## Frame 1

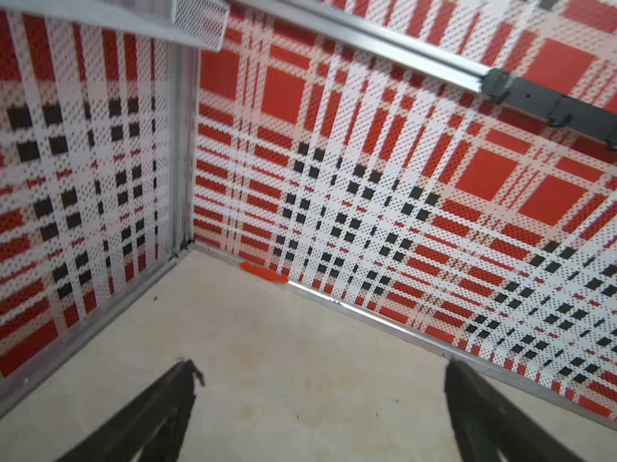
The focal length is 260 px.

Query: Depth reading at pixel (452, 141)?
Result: 0.413 meters
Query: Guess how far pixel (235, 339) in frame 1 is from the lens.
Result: 0.447 meters
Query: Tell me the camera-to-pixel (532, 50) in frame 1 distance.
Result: 0.336 meters
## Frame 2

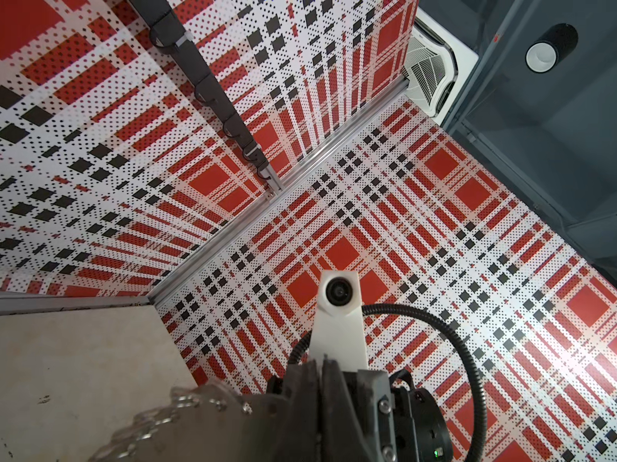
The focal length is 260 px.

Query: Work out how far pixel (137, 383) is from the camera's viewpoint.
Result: 0.522 meters
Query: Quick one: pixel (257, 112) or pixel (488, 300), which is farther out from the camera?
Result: Pixel (488, 300)
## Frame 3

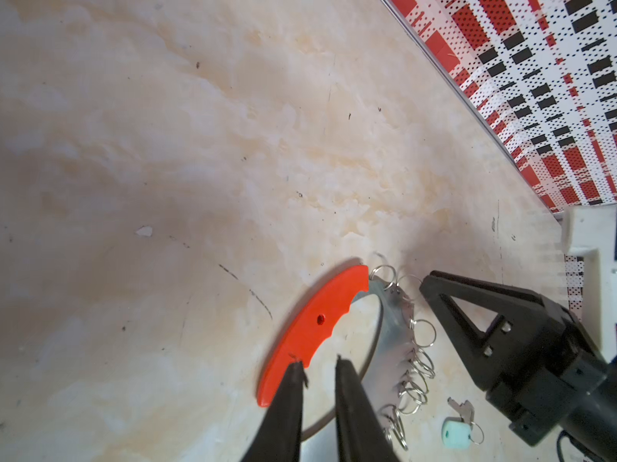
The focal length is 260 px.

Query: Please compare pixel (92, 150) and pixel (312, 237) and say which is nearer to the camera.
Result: Pixel (92, 150)
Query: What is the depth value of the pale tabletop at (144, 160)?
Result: 0.144 meters
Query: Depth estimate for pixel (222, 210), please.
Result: 0.163 meters
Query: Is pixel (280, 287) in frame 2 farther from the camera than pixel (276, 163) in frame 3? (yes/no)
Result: Yes
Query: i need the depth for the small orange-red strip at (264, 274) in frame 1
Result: 0.597 meters
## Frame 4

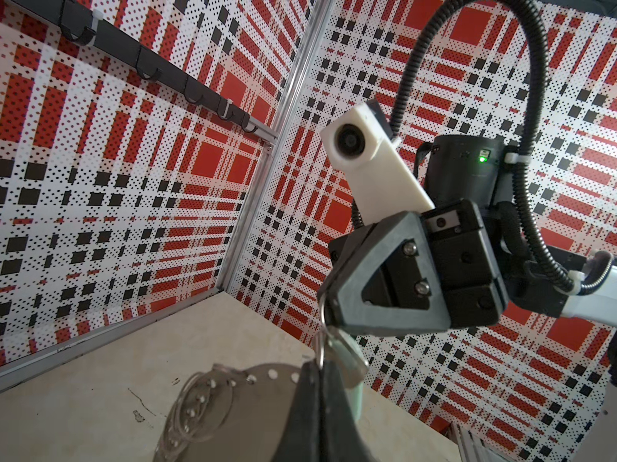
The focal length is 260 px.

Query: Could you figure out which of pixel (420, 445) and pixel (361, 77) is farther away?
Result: Pixel (361, 77)
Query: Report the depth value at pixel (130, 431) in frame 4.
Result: 0.378 meters
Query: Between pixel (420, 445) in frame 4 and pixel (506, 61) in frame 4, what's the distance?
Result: 0.825 meters
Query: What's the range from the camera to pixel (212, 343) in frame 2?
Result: 0.733 meters
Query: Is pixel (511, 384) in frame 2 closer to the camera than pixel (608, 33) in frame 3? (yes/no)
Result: No
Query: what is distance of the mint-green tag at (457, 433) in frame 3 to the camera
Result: 0.262 meters
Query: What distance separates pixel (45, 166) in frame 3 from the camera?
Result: 0.123 meters
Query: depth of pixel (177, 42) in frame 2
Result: 0.298 meters
